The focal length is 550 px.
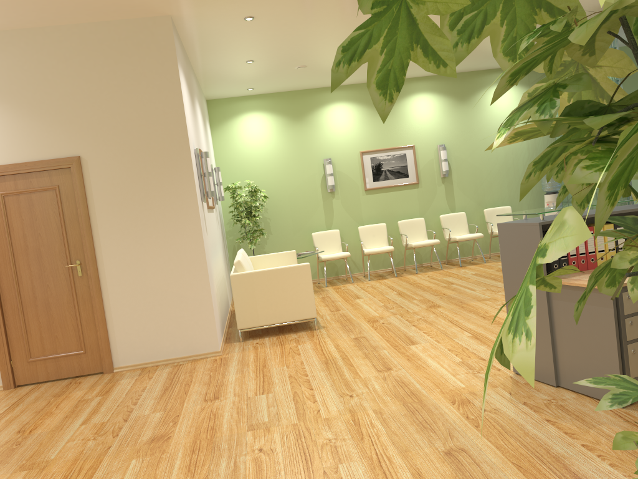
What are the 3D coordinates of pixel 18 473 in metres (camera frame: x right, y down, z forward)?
(-1.82, 1.41, 3.34)

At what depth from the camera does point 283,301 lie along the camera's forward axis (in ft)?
19.7

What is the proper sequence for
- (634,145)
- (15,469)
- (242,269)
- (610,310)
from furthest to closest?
(242,269) → (15,469) → (610,310) → (634,145)

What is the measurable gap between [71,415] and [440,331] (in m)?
3.30

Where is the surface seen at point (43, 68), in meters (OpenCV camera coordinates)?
(-2.59, -1.61, 5.20)

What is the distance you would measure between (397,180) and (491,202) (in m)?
1.80

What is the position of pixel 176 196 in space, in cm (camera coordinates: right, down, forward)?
(-139, -42, 540)

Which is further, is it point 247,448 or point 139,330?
point 139,330

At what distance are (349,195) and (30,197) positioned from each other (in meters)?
5.58

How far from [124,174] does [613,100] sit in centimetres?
532

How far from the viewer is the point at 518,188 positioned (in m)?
10.1

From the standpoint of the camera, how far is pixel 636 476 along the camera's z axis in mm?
2448

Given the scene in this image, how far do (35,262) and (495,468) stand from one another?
4.51 metres

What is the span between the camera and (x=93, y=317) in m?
5.37

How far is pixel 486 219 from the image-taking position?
982 cm

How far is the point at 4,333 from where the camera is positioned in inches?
207

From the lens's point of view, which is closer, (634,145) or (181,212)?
(634,145)

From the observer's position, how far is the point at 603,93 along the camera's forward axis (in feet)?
1.62

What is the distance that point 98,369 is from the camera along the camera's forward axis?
17.7ft

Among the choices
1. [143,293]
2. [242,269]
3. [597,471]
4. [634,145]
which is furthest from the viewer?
[242,269]

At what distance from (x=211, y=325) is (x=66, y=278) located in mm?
1459

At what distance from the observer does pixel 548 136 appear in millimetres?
10131
